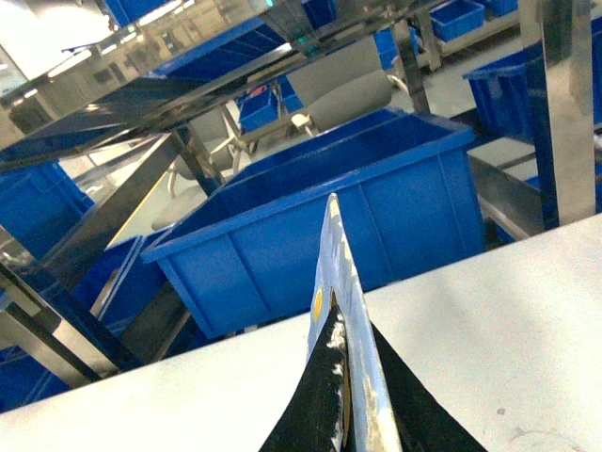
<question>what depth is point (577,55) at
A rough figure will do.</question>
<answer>approximately 33 cm</answer>
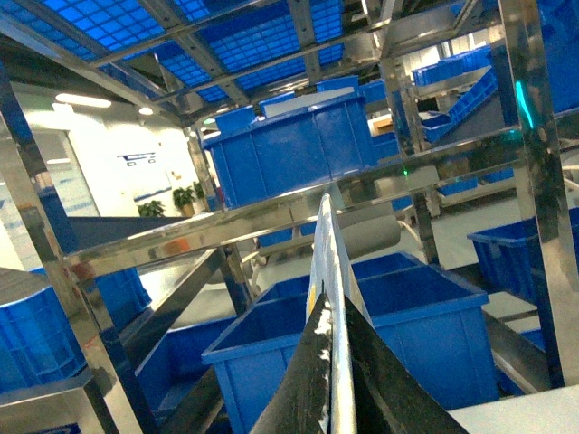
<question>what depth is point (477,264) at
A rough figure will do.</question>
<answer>approximately 119 cm</answer>
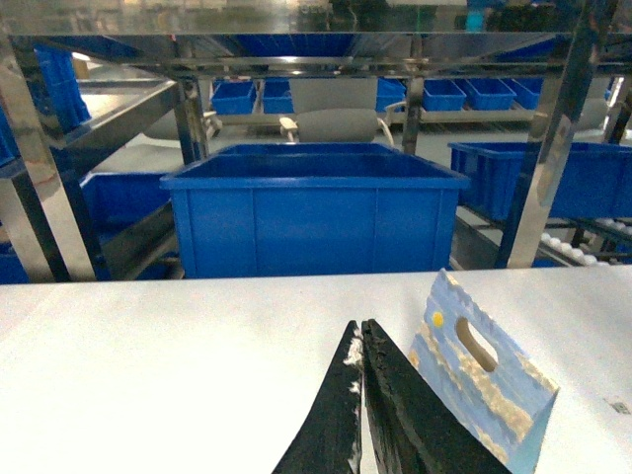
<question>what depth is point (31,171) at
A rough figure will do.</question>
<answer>approximately 51 cm</answer>
